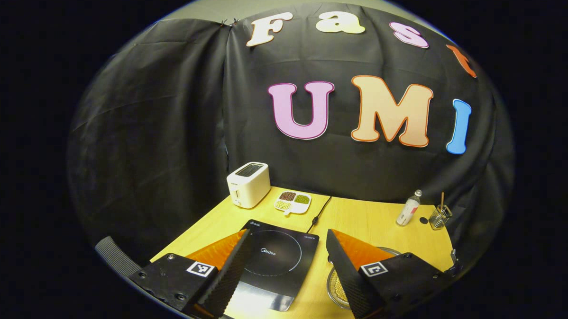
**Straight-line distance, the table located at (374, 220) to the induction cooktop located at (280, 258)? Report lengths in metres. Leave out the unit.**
0.438

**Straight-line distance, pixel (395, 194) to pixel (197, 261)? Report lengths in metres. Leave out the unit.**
0.833

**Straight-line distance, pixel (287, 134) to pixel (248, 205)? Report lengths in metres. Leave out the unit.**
0.410

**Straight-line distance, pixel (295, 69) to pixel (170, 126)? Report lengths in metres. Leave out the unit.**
0.671

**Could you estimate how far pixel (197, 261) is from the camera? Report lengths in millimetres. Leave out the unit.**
69

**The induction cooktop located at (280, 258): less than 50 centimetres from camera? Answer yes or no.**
yes

